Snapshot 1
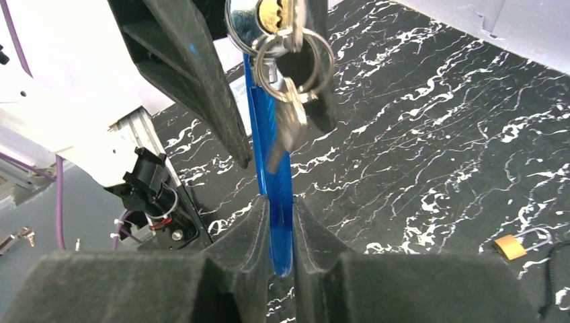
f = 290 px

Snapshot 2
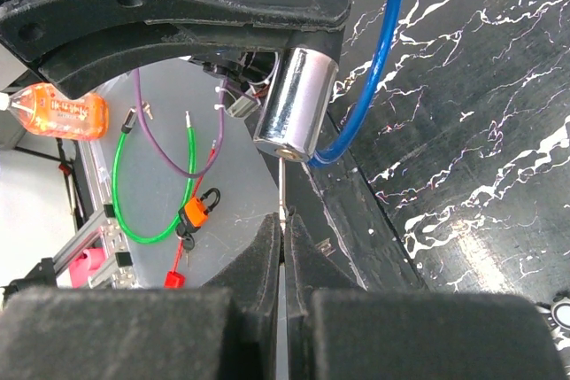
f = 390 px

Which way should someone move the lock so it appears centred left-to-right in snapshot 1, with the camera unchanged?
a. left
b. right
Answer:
a. left
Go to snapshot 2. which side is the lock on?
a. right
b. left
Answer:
b. left
